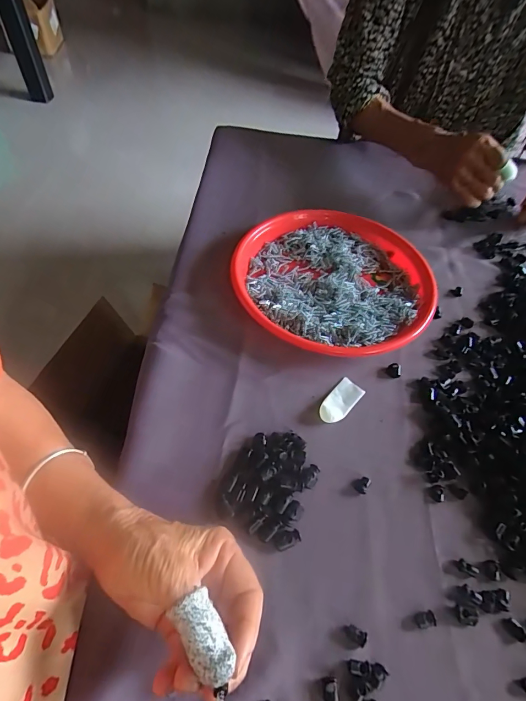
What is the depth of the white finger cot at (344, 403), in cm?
37.8
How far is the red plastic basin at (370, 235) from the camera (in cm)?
46.3
